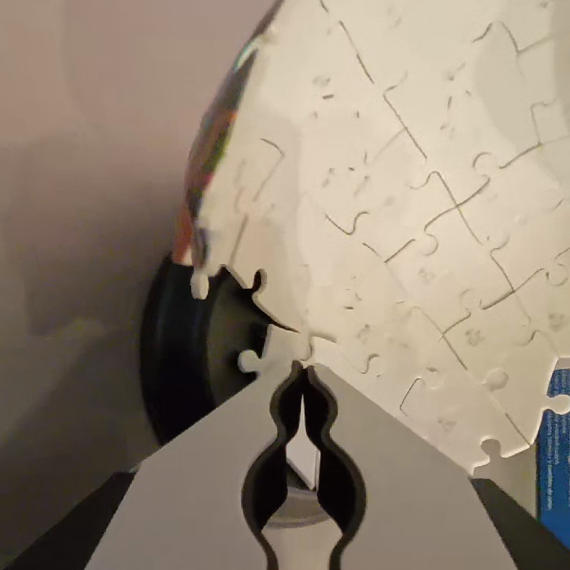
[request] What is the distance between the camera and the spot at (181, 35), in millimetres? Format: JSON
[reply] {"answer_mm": 165}
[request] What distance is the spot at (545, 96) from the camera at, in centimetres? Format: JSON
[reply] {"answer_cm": 13.8}
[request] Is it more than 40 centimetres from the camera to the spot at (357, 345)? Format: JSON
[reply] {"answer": false}
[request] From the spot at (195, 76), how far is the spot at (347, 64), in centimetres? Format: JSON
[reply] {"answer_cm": 6.0}
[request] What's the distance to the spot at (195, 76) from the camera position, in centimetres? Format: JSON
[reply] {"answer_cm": 16.4}
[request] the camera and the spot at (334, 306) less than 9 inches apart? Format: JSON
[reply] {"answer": true}
